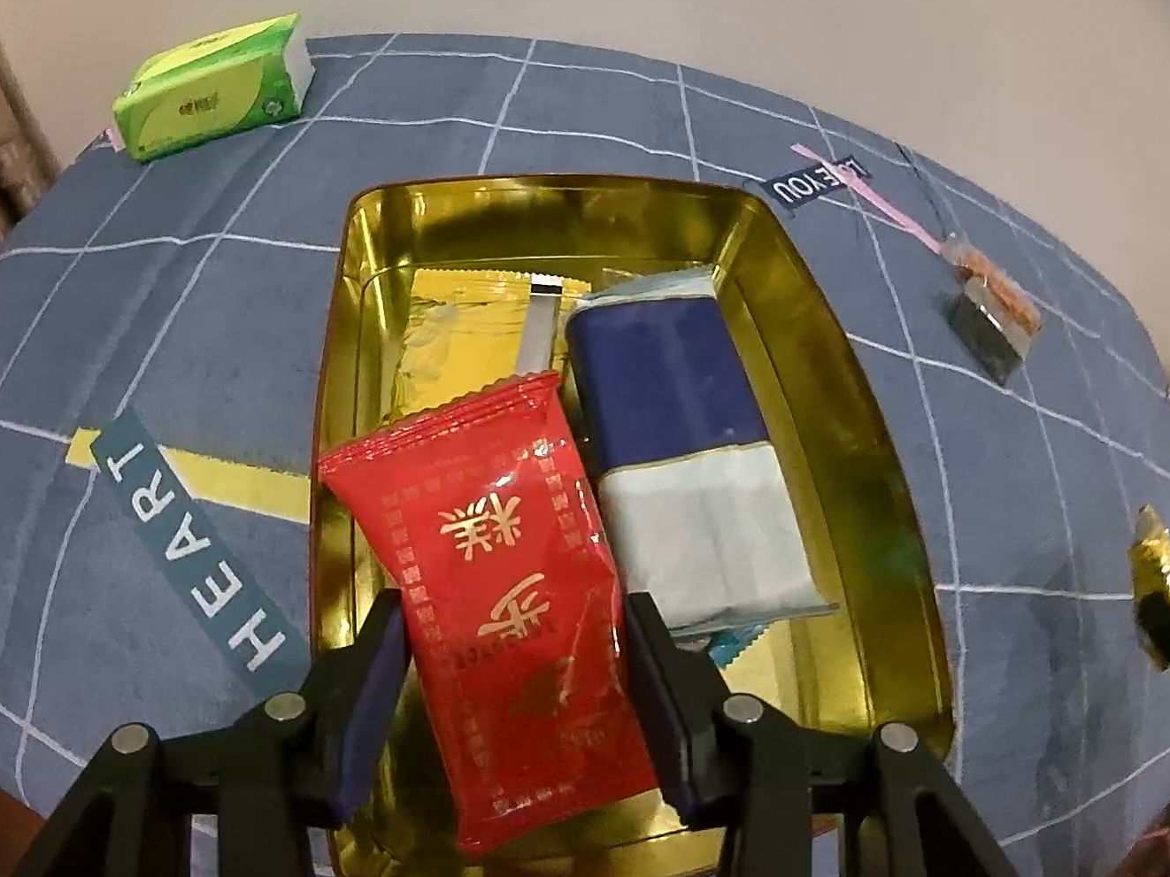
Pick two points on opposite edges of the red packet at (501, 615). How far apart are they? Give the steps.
Physical size: about 4.7 cm
Opposite edges: (412, 649), (616, 572)
Apparent size = sqrt((616 - 412)^2 + (649 - 572)^2) = 218 px
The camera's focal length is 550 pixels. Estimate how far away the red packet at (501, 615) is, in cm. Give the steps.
Depth = focal length * physical size / apparent size = 550 * 4.7 / 218 = 11.9 cm
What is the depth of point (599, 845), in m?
0.132
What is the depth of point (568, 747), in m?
0.104
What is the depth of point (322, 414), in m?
0.144
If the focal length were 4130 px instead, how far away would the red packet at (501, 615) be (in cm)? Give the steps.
Depth = focal length * physical size / apparent size = 4130 * 4.7 / 218 = 89.0 cm
